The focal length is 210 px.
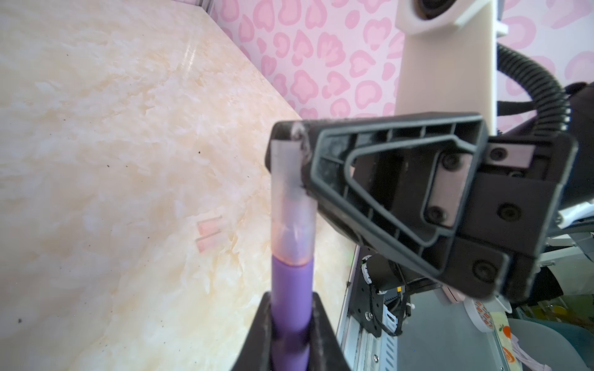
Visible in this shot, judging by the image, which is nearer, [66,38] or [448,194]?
[448,194]

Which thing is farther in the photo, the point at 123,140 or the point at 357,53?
the point at 357,53

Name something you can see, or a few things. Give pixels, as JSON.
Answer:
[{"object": "frosted clear cap", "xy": [291, 209]}]

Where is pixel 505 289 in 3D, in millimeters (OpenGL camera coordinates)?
(84, -38, -80)

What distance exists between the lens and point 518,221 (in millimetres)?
80

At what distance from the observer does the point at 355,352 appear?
1.033 ft

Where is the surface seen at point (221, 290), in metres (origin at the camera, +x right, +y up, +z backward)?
(-0.082, -0.119, -0.251)

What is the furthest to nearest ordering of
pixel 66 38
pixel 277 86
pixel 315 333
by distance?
1. pixel 277 86
2. pixel 66 38
3. pixel 315 333

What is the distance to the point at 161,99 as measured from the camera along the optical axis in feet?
1.128

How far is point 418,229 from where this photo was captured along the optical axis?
8.8 cm

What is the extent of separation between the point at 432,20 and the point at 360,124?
86 millimetres

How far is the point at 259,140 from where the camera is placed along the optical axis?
440 millimetres

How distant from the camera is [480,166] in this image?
9.4cm

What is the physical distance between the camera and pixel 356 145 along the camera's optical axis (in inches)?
2.55

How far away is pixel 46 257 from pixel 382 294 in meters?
0.466

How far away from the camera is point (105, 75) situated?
305 mm

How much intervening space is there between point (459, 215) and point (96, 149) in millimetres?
345

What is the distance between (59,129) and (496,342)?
106.1 centimetres
